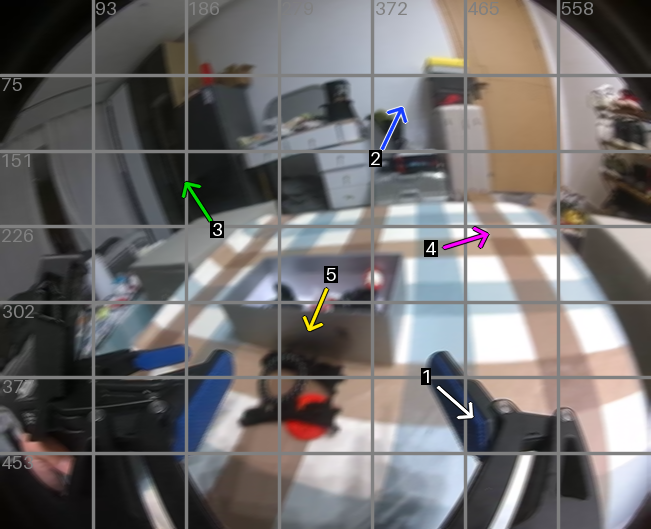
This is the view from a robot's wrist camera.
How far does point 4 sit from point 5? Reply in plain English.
I'd say 0.347 m.
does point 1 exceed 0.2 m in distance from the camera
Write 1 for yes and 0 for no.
0
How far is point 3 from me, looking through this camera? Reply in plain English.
The depth is 2.057 m.
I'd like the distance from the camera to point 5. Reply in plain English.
Its depth is about 0.223 m.
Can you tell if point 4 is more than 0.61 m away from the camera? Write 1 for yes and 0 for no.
0
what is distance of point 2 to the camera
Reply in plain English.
Approximately 1.617 m.
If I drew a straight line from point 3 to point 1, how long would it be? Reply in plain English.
Close to 2.698 m.
